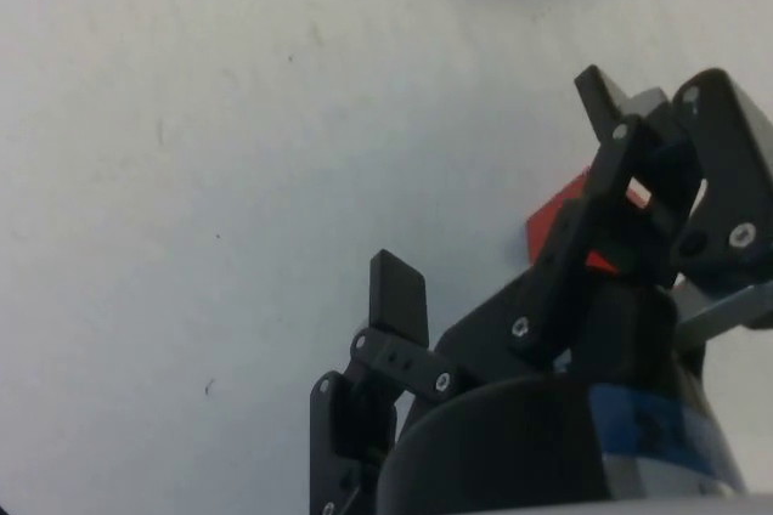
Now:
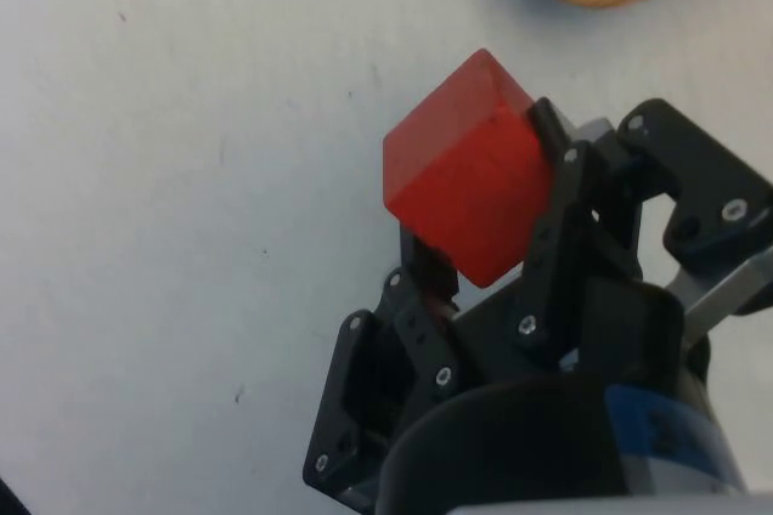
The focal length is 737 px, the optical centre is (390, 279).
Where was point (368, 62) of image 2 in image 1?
[307, 21]
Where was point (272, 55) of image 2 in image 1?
[201, 20]
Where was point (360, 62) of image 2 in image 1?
[298, 21]
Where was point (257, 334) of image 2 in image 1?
[221, 324]
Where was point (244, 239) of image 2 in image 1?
[196, 225]
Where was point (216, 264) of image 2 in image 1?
[170, 252]
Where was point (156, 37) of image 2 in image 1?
[73, 9]
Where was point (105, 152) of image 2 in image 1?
[36, 139]
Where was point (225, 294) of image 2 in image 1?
[183, 284]
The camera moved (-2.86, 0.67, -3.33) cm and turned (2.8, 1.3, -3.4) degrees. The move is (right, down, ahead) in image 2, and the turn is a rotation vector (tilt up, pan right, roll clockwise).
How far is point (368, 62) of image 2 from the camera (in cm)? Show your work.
Same point in image 1: (307, 21)
Lens distortion: small
Corrected for the turn = (307, 21) rotated by (-2.8, -1.3, 3.4) degrees = (306, 55)
Disparity in x = 306 - 368 = -62 px
Pixels from centre = 306 - 390 = -84 px
Depth = (focal length × move right - pixels from centre × move ahead) / disparity = (737 × (-2.86) - (-84) × (-3.33)) / (-62) = (-2107.82 - 279.72) / (-62) = -2387.54 / (-62) = 38.5 cm
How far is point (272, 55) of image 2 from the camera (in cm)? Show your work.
Same point in image 1: (201, 20)
Lens distortion: small
Corrected for the turn = (201, 20) rotated by (-2.8, -1.3, 3.4) degrees = (201, 47)
Disparity in x = 201 - 272 = -71 px
Pixels from centre = 201 - 390 = -189 px
Depth = (focal length × move right - pixels from centre × move ahead) / disparity = (737 × (-2.86) - (-189) × (-3.33)) / (-71) = (-2107.82 - 629.37) / (-71) = -2737.19 / (-71) = 38.6 cm
